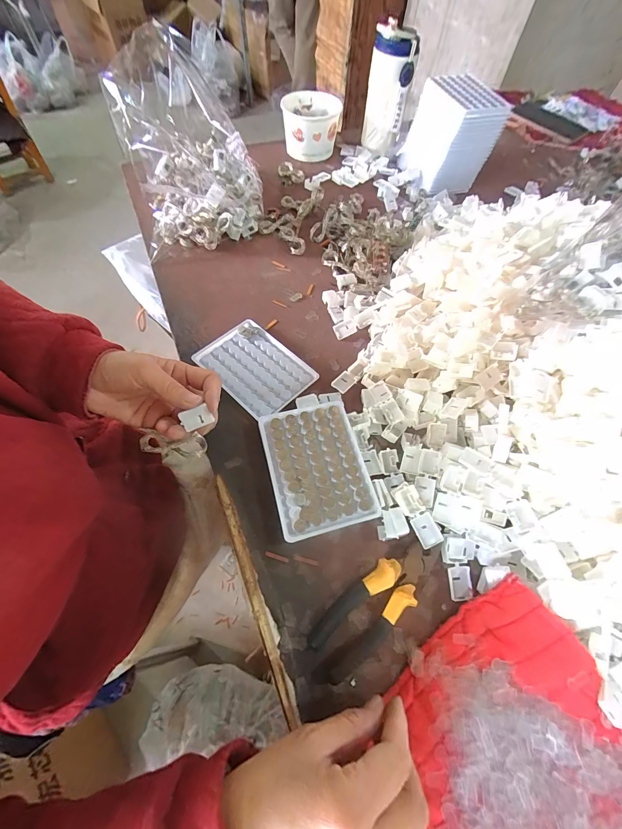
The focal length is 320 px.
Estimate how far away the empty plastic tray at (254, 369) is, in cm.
39.6
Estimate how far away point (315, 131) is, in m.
0.591
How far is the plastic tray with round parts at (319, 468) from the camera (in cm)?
33.1
